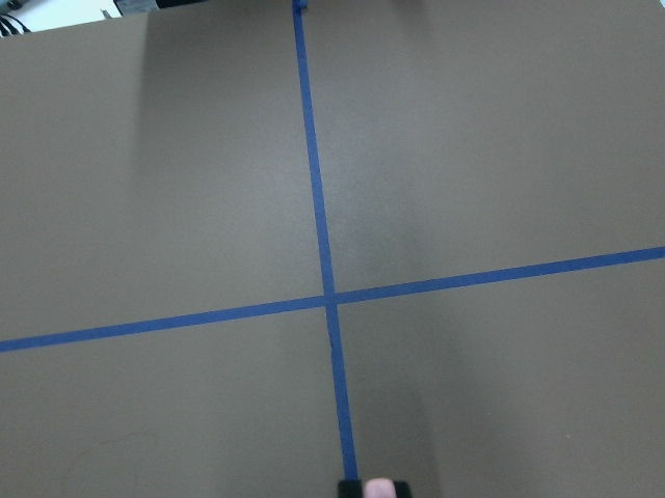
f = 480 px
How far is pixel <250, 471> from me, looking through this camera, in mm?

About 369 millimetres.

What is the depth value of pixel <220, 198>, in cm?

About 47 centimetres.

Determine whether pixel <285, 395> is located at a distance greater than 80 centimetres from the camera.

No.

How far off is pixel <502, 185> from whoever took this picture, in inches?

About 18 inches.

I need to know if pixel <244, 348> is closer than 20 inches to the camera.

Yes.

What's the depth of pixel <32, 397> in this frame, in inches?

About 16 inches.

